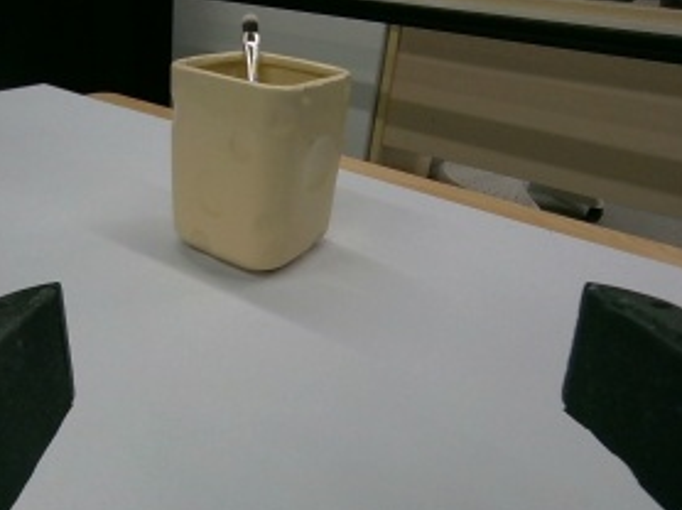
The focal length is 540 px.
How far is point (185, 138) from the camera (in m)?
0.294
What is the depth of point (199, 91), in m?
0.274
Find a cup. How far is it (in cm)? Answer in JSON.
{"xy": [258, 160], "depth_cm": 27.2}
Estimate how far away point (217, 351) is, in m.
0.252
